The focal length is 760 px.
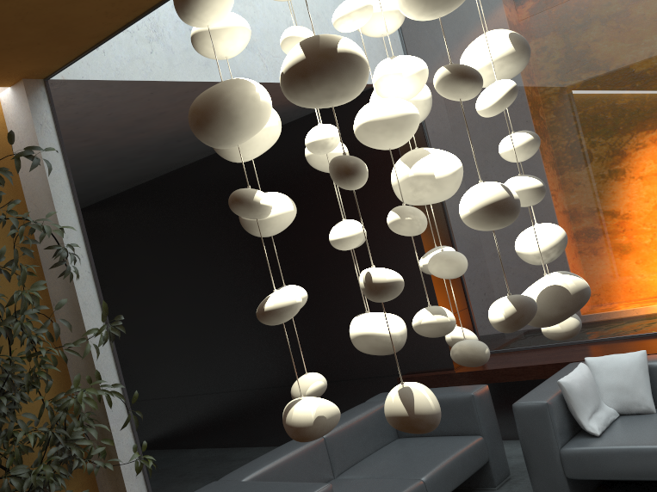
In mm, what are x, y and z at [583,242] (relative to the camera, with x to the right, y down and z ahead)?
(1946, -29, 5915)

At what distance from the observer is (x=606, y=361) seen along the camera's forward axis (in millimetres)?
4739

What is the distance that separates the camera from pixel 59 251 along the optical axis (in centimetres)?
358

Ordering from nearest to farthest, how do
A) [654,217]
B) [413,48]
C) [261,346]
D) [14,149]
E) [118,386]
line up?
[118,386] → [14,149] → [654,217] → [413,48] → [261,346]

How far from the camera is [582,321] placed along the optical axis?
6.01 m

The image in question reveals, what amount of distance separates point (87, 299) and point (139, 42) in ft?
5.13

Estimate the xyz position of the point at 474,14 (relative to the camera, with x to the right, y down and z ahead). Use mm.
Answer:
(1166, -1851, 6171)

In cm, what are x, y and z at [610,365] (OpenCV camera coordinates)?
(172, 73, 471)

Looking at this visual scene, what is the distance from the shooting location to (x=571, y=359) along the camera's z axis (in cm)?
559

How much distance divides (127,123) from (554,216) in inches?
130

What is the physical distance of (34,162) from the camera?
3489 mm

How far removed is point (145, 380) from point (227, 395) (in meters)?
1.35

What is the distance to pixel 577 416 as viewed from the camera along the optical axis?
444 centimetres

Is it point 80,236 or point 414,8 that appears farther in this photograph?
point 80,236

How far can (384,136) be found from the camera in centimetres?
139

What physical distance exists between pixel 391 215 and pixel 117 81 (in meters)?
3.22

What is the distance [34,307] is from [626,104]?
4.27 metres

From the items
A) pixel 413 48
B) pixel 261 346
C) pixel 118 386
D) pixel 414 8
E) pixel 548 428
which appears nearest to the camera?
pixel 414 8

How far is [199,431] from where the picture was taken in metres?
8.36

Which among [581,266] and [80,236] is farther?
[581,266]

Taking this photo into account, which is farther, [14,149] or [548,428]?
[548,428]

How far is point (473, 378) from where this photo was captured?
602 cm

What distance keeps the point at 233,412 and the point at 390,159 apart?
333 cm
